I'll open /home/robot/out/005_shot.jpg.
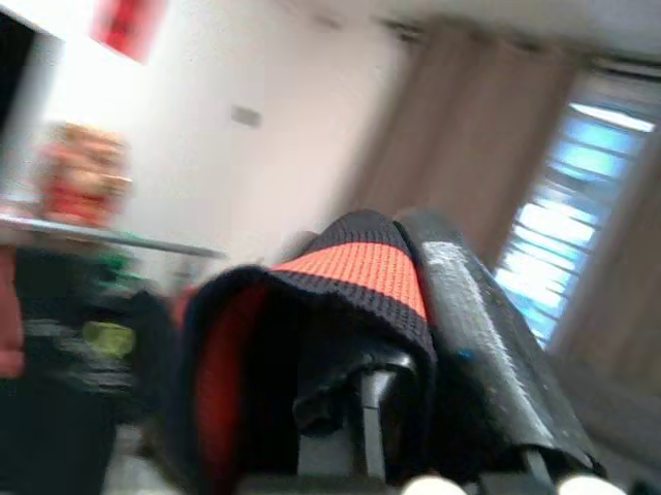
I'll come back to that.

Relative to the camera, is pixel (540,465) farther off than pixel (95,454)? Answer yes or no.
No
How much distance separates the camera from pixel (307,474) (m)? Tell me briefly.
The distance between the lens and pixel (307,474) is 0.068 meters.
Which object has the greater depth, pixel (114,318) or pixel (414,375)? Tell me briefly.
Between pixel (114,318) and pixel (414,375), the object deeper in the scene is pixel (114,318).
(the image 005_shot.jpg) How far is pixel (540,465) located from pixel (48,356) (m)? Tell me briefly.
The estimated distance from pixel (48,356) to pixel (540,465) is 1.053 meters.
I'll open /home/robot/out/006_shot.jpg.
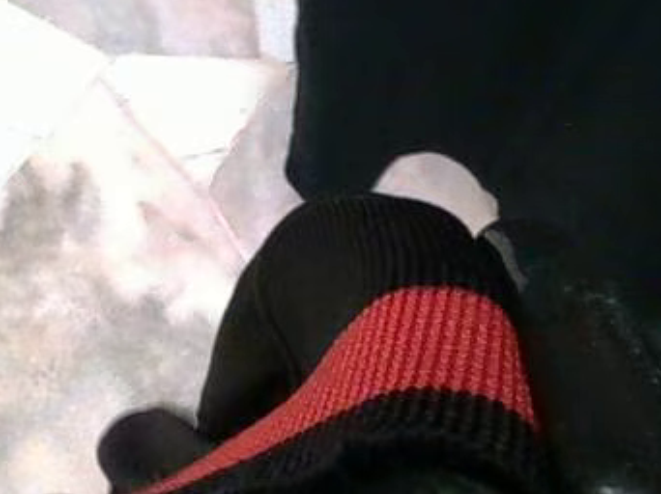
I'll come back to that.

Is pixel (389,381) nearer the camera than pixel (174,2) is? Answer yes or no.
Yes
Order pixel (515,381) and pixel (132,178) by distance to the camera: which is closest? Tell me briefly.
Of pixel (515,381) and pixel (132,178), the camera is closer to pixel (515,381).
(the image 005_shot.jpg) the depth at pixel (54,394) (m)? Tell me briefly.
Measured from the camera, pixel (54,394) is 0.901 meters away.
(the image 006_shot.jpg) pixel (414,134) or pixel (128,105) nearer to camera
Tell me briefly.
Of the two, pixel (414,134) and pixel (128,105), the one nearest the camera is pixel (414,134).
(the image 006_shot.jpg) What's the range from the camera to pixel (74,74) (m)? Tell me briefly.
Pixel (74,74) is at a depth of 0.865 meters.
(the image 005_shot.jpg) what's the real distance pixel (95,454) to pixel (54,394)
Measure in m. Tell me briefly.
The distance from pixel (95,454) to pixel (54,394) is 0.169 meters.
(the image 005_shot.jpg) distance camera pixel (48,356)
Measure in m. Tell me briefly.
Relative to the camera, pixel (48,356) sits at a depth of 0.882 meters.
